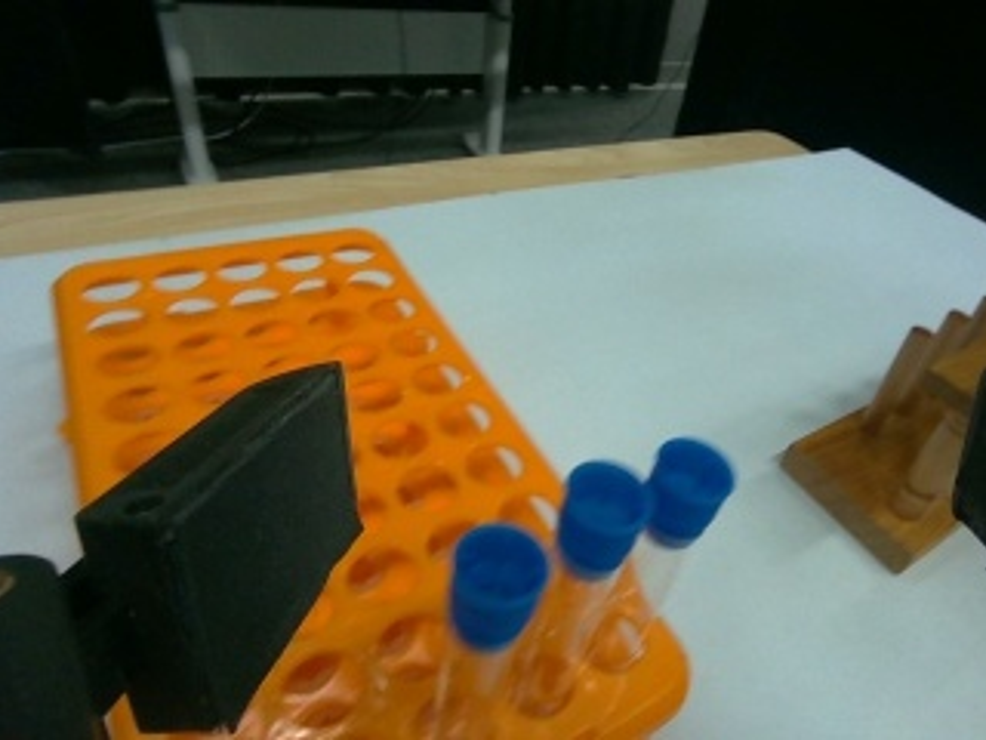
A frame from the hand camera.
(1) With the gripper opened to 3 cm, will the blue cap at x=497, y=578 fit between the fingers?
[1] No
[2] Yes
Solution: [2] Yes
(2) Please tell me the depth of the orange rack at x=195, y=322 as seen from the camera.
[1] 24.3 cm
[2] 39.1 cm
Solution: [1] 24.3 cm
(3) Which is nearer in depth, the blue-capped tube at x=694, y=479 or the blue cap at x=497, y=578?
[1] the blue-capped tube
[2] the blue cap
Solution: [2] the blue cap
